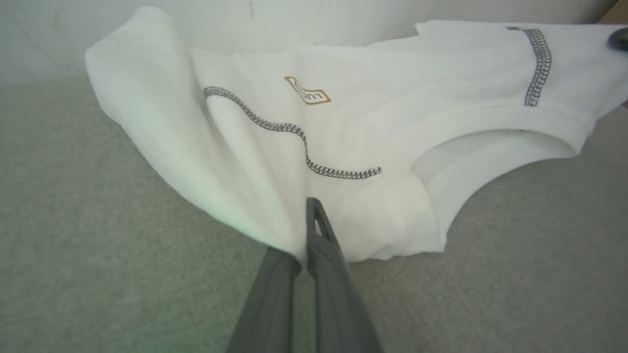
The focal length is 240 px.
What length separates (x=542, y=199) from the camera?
0.172m

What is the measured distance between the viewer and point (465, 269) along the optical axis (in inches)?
5.13

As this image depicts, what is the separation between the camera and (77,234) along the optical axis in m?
0.117

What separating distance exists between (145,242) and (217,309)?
5.0 centimetres

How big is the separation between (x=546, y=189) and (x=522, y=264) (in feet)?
0.266

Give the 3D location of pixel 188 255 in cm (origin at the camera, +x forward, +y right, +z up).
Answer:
(11.6, -5.9, -4.1)

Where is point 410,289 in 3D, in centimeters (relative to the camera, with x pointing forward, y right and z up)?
(12.0, 4.9, -6.0)

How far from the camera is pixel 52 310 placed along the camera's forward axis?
0.095m

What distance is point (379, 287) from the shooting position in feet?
0.388

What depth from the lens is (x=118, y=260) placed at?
11.1 cm

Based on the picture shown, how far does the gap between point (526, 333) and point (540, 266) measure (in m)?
0.044

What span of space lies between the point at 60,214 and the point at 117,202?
1.09 inches

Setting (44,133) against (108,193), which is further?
(44,133)

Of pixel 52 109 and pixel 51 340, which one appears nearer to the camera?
pixel 51 340

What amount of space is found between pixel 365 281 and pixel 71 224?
15.1 cm

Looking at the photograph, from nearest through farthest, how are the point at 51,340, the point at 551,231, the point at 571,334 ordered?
the point at 51,340, the point at 571,334, the point at 551,231

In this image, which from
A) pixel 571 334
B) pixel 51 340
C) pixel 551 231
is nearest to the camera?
pixel 51 340

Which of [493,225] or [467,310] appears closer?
[467,310]

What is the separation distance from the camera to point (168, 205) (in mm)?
133

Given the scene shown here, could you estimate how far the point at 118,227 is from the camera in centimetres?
12.1

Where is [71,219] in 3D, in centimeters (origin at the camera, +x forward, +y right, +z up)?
(12.1, -12.4, -2.6)

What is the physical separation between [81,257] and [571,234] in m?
0.288

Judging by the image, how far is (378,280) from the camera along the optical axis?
12.0cm
